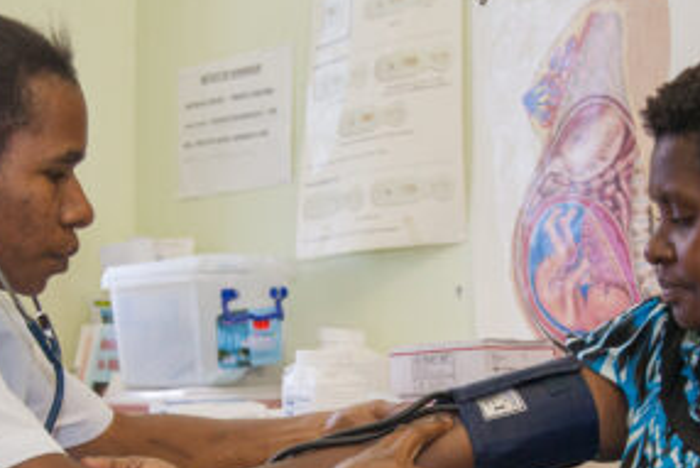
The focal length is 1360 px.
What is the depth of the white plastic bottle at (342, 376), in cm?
201.2
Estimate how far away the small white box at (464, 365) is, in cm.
184.1
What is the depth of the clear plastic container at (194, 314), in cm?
228.3
